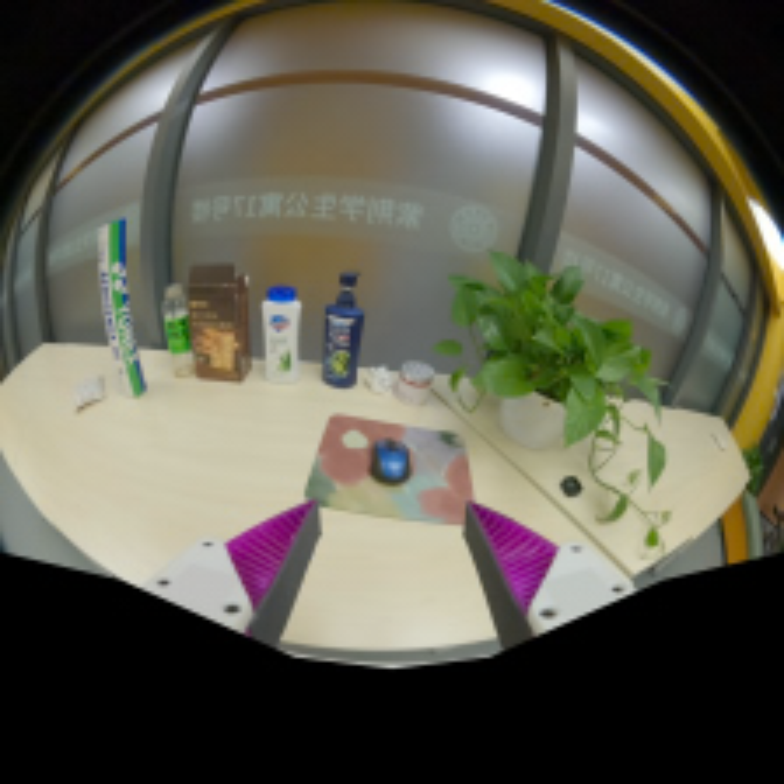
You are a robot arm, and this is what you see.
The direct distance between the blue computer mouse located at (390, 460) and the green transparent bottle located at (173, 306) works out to 0.53m.
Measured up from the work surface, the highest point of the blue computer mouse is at 0.04m.
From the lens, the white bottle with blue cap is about 0.54m away.
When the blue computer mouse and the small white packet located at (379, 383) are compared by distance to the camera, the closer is the blue computer mouse.
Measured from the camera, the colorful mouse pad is 0.46m away.
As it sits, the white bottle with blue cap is 0.19m tall.
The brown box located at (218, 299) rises 0.24m from the work surface.
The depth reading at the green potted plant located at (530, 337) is 0.46m.
